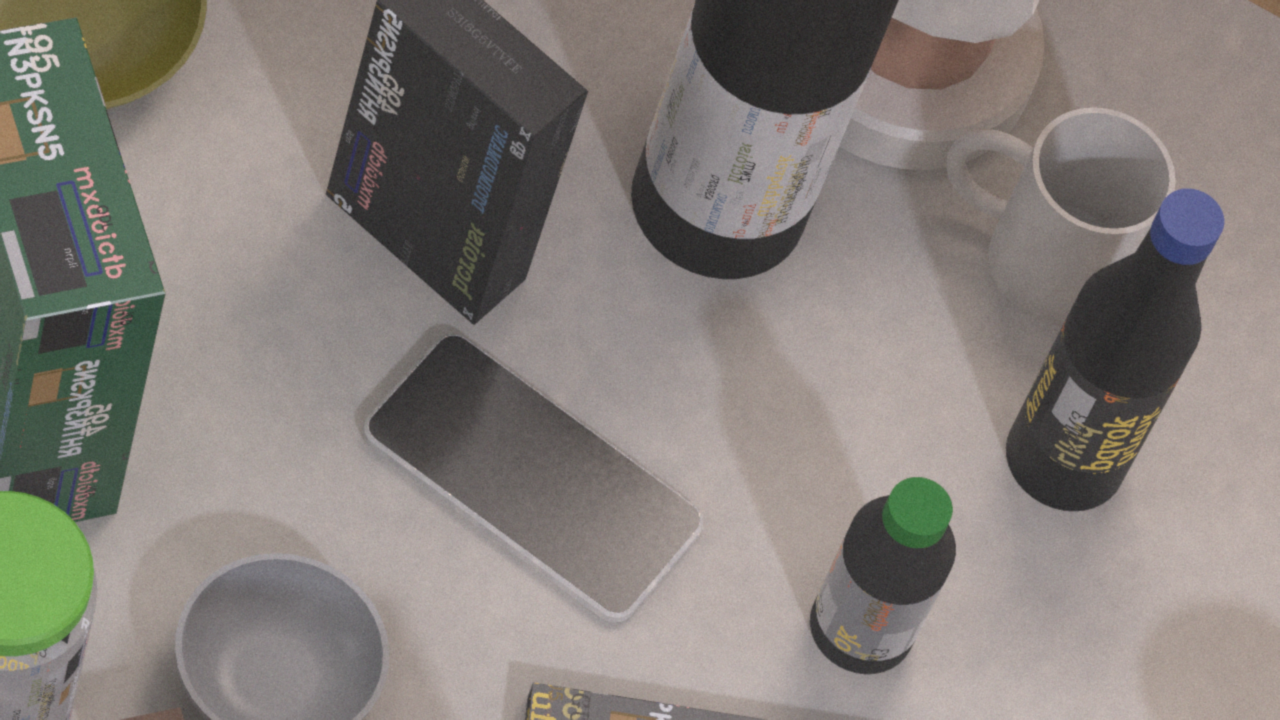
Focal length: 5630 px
Determine whether the bottle at (1115, 362) is positioned at a distance of less than 1 m from the camera.
Nope.
Tell me how far into the scene the bowl at (281, 643) sits, measured from the camera. Answer in m. Just the number.
2.60
Depth of the mug at (1067, 203) from the viewer, in m? Just the number.
2.80
Give me the direct distance from the bottle at (1115, 362) to the mug at (1067, 203). Answer in m. Just the number.
0.22
Estimate depth: the spot at pixel (635, 548). Answer in m. Just the number.
2.66
Where along the depth axis is the spot at pixel (1035, 393), counting from the camera, in m? Just the number.
2.68
what depth is the spot at pixel (797, 189) at
Answer in m. Just the number.
2.68
